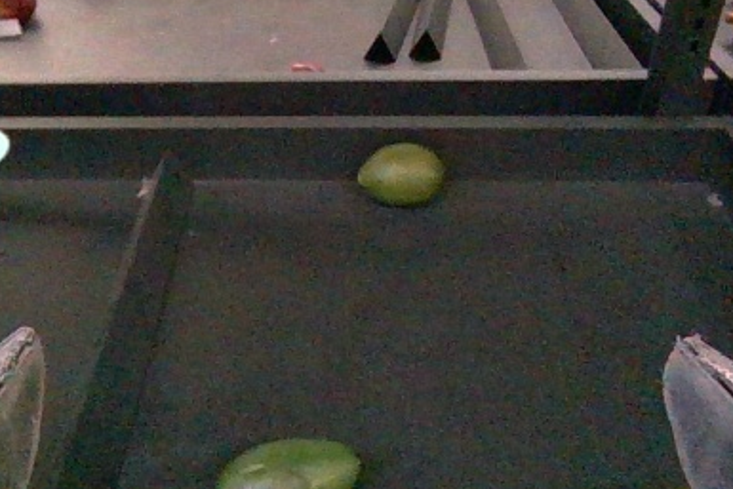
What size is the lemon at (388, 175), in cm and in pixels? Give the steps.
Actual size ~ 9.1 cm
Edge pixels: (358, 175), (442, 175)
Size in the image = 442 - 358 = 84 px
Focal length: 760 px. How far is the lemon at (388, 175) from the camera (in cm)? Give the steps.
Distance = focal length * actual size / size in the image = 760 * 9.1 / 84 = 82.3 cm
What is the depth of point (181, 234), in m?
0.798
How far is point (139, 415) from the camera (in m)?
0.601
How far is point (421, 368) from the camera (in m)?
0.635
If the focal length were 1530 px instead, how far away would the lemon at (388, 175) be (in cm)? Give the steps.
Distance = focal length * actual size / size in the image = 1530 * 9.1 / 84 = 165.8 cm
